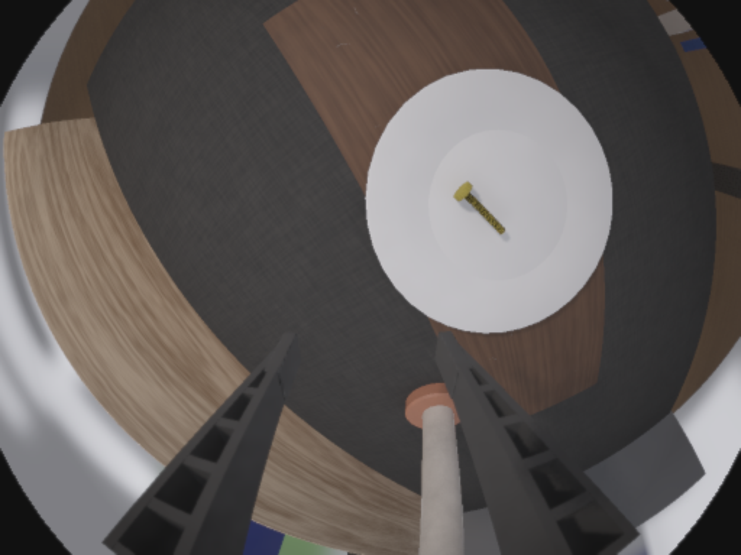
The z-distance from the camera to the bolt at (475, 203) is 194mm.
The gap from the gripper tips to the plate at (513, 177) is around 193mm.
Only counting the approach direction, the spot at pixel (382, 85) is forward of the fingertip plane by 117mm.
